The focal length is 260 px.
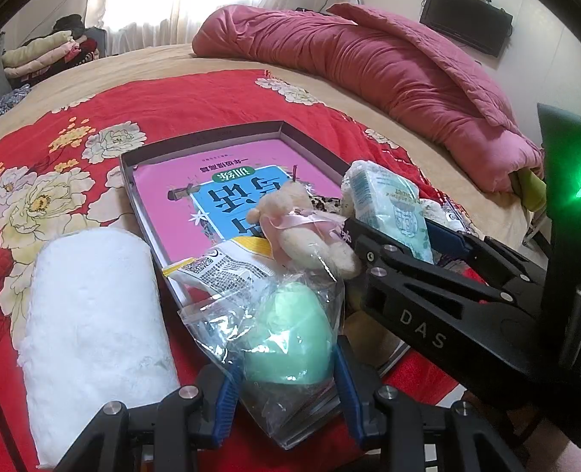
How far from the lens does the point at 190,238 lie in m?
0.208

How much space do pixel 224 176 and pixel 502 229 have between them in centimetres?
47.9

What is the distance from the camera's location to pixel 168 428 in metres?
0.053

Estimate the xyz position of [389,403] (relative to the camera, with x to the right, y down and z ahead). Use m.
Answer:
(0.031, 0.050, 0.064)

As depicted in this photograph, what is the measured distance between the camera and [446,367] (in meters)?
0.073

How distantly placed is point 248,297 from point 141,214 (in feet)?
0.515

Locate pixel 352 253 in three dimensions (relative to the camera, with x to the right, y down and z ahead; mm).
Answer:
(35, 9, 145)

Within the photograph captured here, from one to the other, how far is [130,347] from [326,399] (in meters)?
0.101

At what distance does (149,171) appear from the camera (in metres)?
0.254

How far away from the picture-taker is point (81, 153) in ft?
0.954

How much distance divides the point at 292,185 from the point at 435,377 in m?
0.199

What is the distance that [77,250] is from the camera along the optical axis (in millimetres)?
105

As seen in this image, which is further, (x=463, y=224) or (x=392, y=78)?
(x=392, y=78)

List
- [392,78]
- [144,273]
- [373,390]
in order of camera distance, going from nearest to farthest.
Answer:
[373,390] → [144,273] → [392,78]

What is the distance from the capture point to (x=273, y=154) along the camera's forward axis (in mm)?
327

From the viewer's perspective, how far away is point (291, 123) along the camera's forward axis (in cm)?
42.5

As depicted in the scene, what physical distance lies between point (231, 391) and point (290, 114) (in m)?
0.469

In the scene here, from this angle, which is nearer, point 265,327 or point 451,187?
point 265,327

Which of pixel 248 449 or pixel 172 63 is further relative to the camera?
pixel 172 63

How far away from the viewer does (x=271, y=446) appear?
0.383 feet

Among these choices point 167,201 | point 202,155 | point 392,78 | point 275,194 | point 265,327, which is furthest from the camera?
point 392,78

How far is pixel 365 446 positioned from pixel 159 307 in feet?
0.382

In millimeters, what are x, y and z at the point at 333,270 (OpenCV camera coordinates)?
(22, 18, 134)
